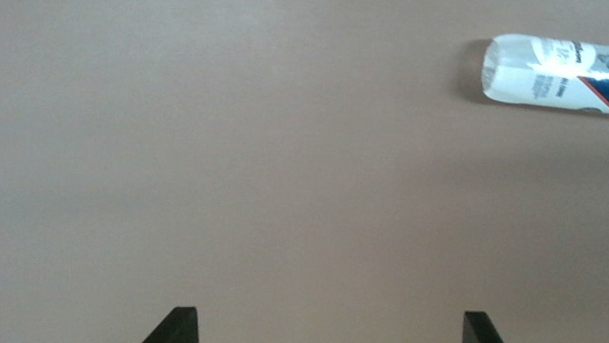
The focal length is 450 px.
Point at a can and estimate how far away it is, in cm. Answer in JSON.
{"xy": [527, 69], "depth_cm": 47.3}
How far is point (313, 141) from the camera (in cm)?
57.5
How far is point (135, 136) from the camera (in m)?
0.579
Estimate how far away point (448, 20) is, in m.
0.532
